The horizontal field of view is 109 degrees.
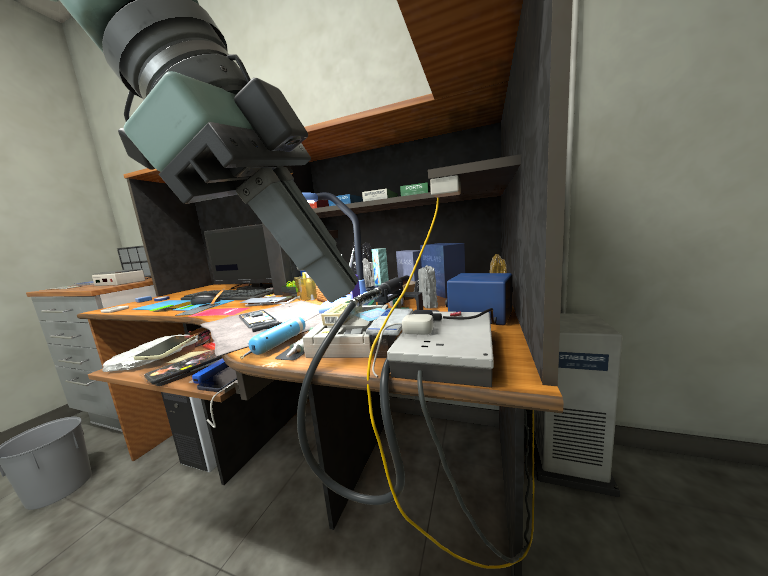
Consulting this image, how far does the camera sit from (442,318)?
21.43 inches

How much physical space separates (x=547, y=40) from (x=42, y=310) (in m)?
2.210

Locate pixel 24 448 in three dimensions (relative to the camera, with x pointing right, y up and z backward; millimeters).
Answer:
(-1571, -702, -1188)

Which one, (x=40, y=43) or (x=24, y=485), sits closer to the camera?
(x=24, y=485)

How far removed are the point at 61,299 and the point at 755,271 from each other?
291.6cm

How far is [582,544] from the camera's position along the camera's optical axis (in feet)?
2.727

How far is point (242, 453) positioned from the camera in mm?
1238

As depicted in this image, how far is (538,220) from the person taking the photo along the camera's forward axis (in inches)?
14.84

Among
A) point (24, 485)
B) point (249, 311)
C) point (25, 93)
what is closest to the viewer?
point (249, 311)

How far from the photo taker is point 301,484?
44.21 inches

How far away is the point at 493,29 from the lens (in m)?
0.542

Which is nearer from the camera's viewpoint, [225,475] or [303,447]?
[303,447]

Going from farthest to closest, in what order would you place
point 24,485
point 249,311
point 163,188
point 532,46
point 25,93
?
point 25,93, point 163,188, point 24,485, point 249,311, point 532,46

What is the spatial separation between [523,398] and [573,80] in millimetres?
1176

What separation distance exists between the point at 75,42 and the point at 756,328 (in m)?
3.816

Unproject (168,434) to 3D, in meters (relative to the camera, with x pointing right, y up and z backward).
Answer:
(-1.171, -0.796, -1.477)

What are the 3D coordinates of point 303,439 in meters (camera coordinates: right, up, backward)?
(-0.137, -0.258, -0.463)

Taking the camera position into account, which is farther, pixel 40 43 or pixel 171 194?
pixel 40 43

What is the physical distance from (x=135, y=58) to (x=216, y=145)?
7.4 centimetres

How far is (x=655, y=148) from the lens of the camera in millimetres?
946

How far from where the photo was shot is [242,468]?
123.1 cm

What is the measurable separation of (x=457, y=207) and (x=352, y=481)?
119.1 centimetres

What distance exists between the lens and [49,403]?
1.685 metres
